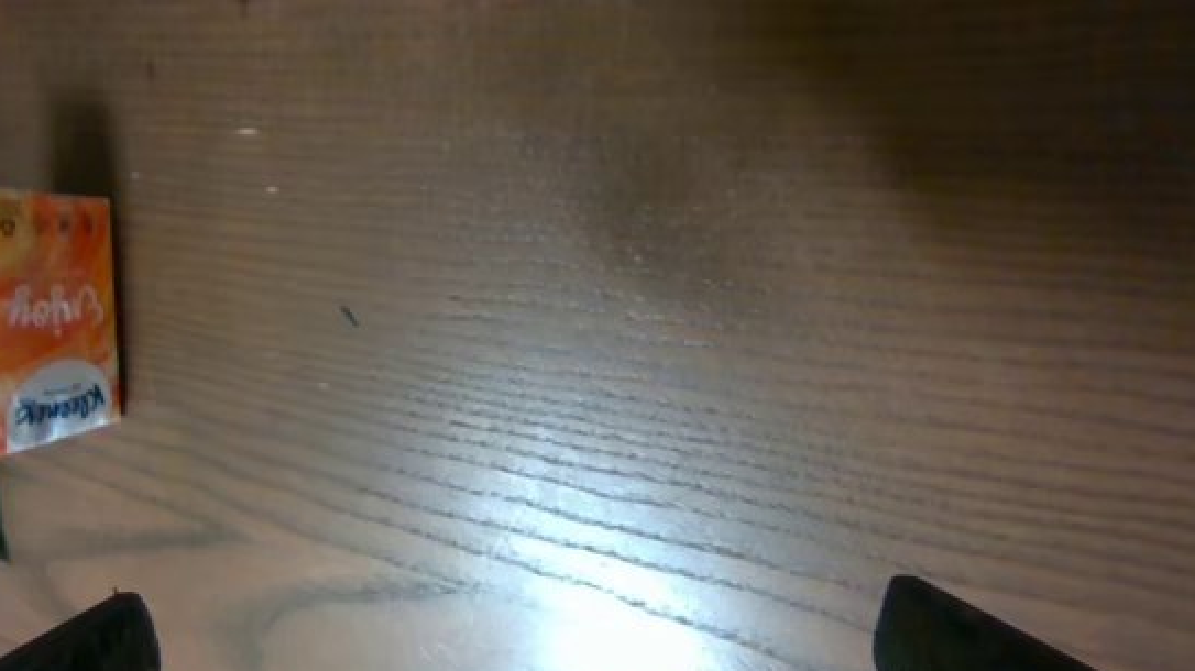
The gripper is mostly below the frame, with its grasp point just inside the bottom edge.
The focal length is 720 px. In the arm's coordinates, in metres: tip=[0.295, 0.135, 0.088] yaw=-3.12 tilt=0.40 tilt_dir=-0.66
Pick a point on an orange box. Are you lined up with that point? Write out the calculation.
Orange box: pixel (3, 251)
Spot straight below the gripper: (622, 456)
Gap right in the picture ≈ -0.165 m
Gap up in the picture ≈ 0.054 m
Picture right, in the arm's axes = (cos(yaw), sin(yaw)) = (cos(-3.12), sin(-3.12)) = (-1.000, -0.022)
Picture up, in the arm's axes = (-sin(yaw), cos(yaw)) = (0.022, -1.000)
Move = gap right × picture right + gap up × picture up = -0.165 × (-1.000, -0.022) + 0.054 × (0.022, -1.000) = (0.166, -0.050) m
New position = tip + move = (0.295, 0.135) + (0.166, -0.050) = (0.461, 0.085) m
Length of the move = √(0.166² + (-0.050)²) = 0.173 m
Lined up (within 0.02 m)? 0.173 ≥ 0.02, so no
